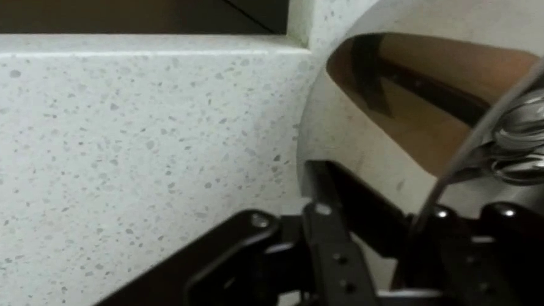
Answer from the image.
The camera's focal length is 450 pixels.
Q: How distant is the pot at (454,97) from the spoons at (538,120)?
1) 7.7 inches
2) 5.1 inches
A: 2
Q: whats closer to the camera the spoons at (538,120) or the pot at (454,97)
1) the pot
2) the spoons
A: 1
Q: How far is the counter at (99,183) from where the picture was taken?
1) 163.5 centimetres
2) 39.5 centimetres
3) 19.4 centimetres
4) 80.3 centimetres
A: 3
